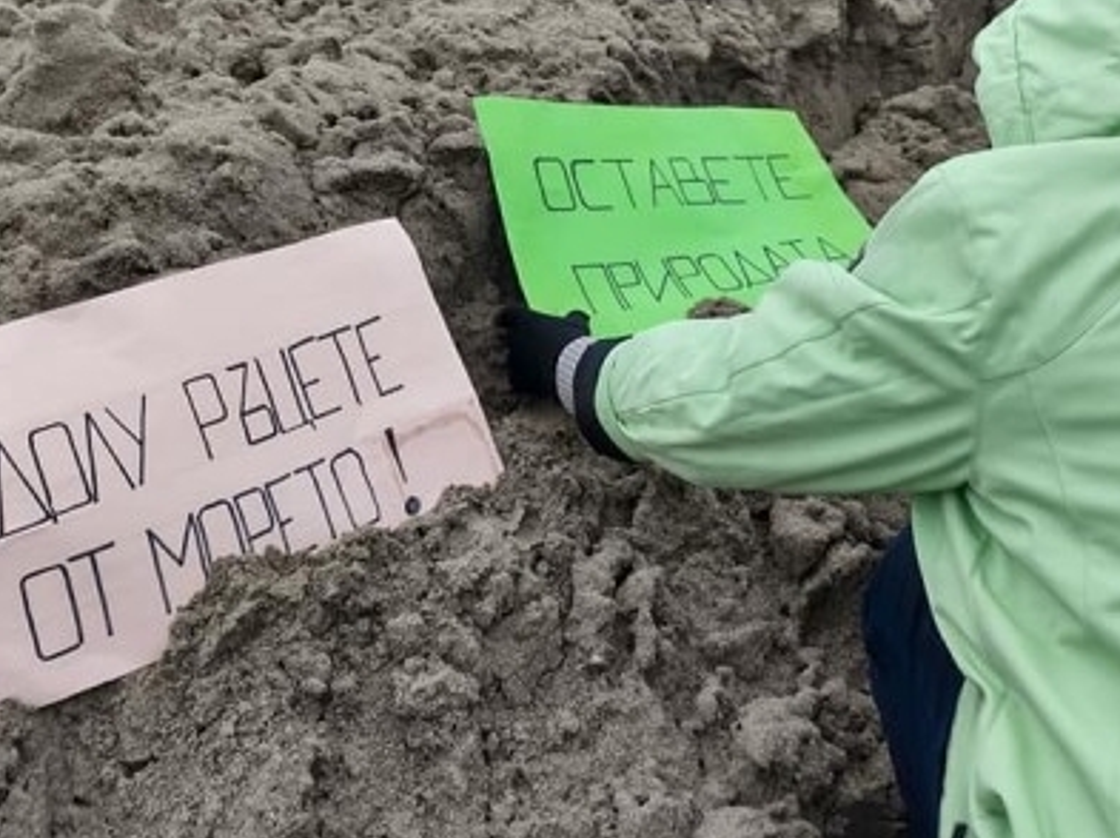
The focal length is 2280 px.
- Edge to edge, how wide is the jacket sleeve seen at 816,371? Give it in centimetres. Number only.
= 15.8
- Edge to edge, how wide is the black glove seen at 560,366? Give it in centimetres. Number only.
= 10.3
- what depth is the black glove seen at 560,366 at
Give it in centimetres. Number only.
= 190.0
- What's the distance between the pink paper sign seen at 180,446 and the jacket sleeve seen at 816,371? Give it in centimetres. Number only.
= 52.3
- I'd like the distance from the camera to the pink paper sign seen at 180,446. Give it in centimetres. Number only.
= 178.1
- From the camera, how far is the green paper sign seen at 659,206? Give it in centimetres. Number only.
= 220.3
